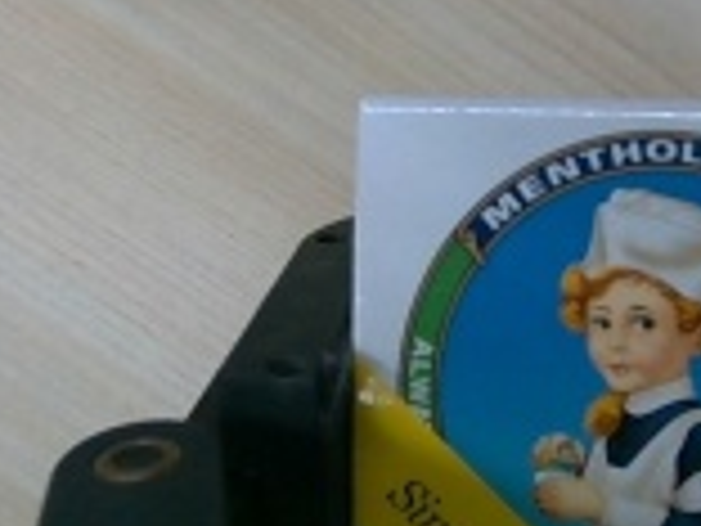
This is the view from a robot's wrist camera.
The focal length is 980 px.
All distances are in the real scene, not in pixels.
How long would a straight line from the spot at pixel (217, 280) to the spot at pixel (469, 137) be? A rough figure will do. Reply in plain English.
distance from the spot at pixel (217, 280) to the spot at pixel (469, 137) is roughly 5 inches
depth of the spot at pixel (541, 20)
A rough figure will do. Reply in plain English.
The z-distance from the camera to the spot at pixel (541, 20) is 7 inches.
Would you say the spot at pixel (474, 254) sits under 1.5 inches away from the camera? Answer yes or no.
No.
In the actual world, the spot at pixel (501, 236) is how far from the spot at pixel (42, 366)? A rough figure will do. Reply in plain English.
distance from the spot at pixel (501, 236) to the spot at pixel (42, 366) is roughly 5 inches
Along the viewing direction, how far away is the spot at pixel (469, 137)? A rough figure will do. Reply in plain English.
The spot at pixel (469, 137) is at a depth of 3 inches.
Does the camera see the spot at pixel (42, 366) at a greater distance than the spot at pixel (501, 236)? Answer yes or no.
Yes.
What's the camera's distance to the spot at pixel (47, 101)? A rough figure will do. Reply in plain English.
The spot at pixel (47, 101) is at a depth of 8 inches.
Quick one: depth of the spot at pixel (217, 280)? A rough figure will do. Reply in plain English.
The z-distance from the camera to the spot at pixel (217, 280) is 7 inches.
